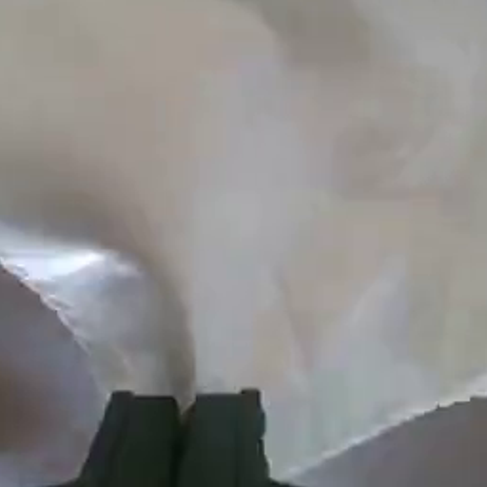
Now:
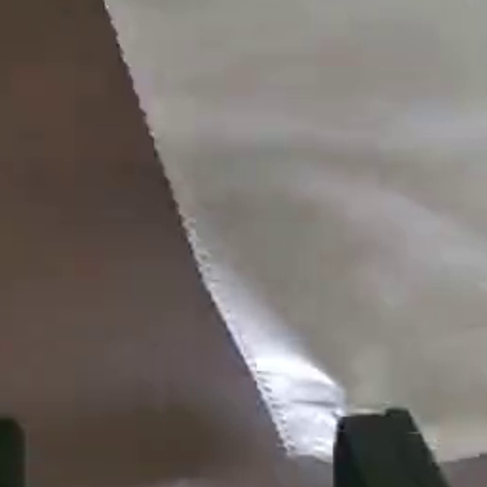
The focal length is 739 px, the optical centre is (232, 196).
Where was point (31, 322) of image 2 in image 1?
out of view
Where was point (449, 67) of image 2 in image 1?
out of view
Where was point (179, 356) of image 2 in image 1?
out of view
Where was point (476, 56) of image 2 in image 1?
out of view
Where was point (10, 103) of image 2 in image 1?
out of view
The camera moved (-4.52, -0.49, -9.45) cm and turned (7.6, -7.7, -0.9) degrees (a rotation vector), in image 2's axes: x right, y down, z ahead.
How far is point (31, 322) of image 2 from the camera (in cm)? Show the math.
Same point in image 1: out of view, so can't triangulate
Depth by eye ≈ 36.9 cm
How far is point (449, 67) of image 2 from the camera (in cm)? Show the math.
Same point in image 1: out of view, so can't triangulate
Depth by eye ≈ 28.8 cm
